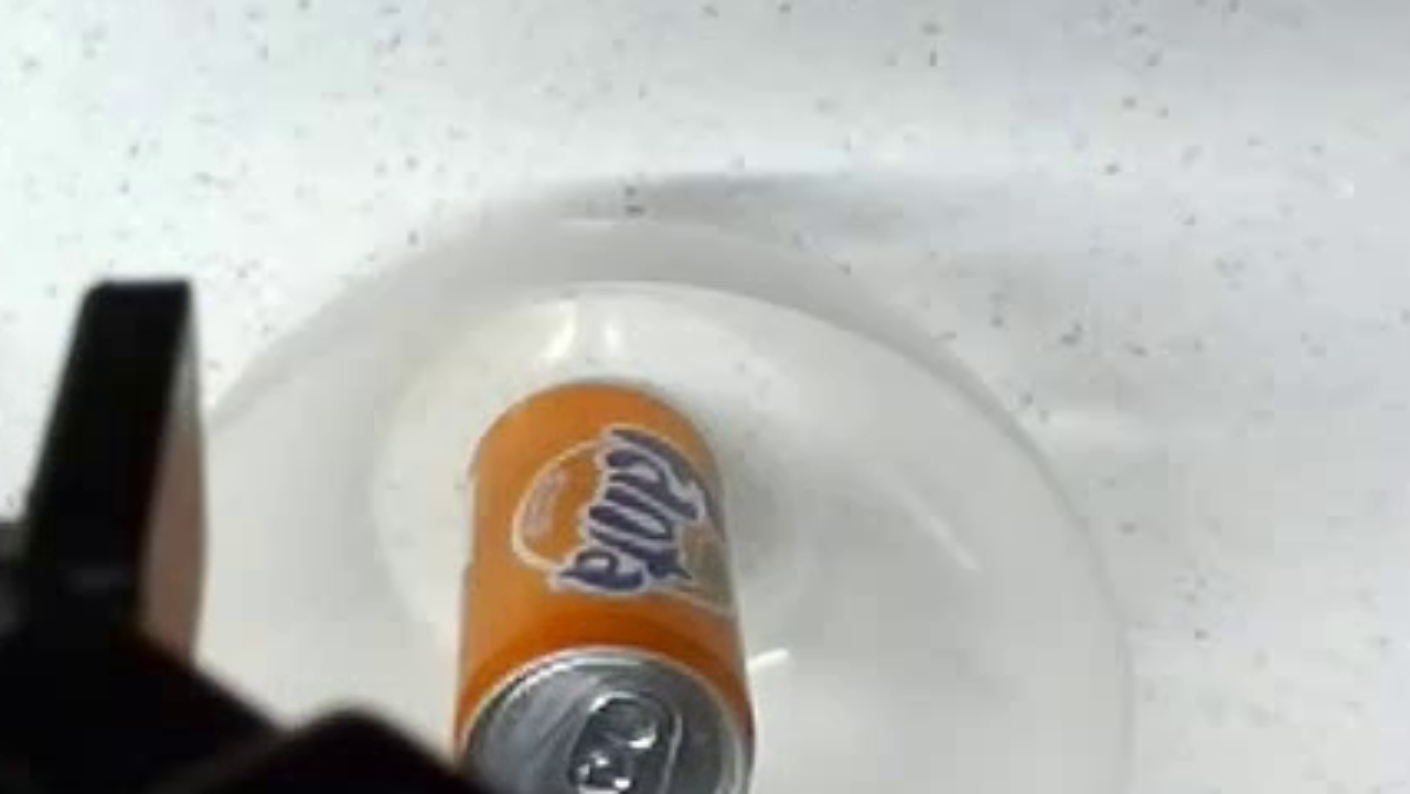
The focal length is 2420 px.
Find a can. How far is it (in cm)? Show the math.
Pixel: (600, 719)
Edges: (461, 628), (736, 628)
Span in the image = 736 - 461 = 275 px
Physical span ≈ 5.2 cm
Distance from the camera = focal length × physical span / span in the image = 2420 × 5.2 / 275 = 45.8 cm
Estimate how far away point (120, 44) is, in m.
0.515
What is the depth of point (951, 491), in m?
0.535
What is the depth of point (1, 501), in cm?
54.8
